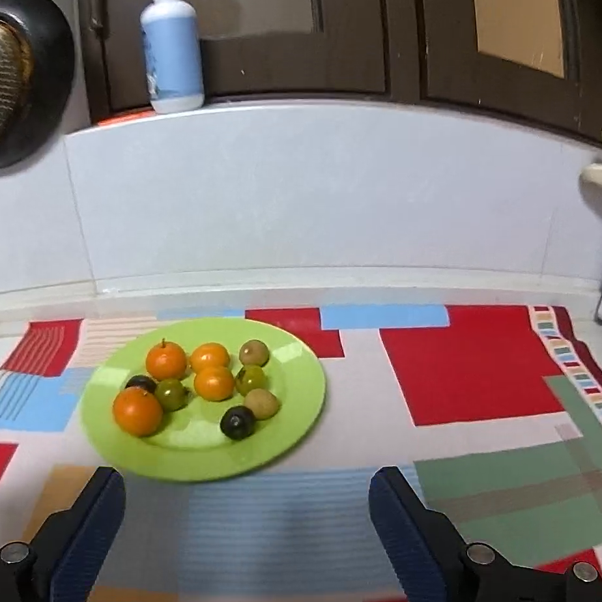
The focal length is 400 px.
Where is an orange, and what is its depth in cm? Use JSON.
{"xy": [137, 412], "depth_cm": 30.7}
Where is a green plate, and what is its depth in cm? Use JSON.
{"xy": [188, 449], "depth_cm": 30.7}
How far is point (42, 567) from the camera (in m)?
0.07
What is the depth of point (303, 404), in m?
0.32
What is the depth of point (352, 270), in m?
0.44
